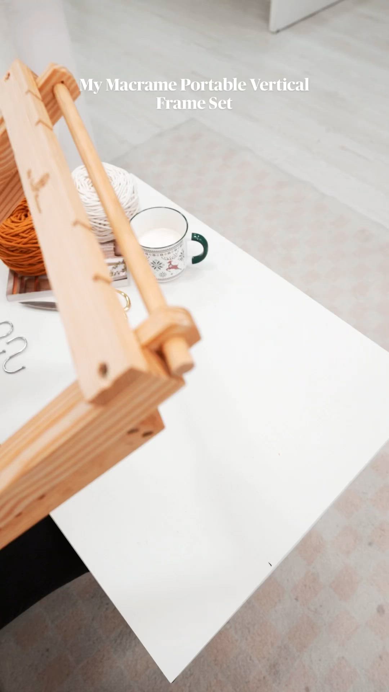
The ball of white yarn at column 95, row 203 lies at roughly 0.953m from the camera.
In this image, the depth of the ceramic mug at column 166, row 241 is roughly 0.994m.
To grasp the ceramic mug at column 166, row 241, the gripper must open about 0.075m.
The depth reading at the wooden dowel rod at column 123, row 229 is 0.623m.
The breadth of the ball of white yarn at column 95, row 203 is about 0.118m.
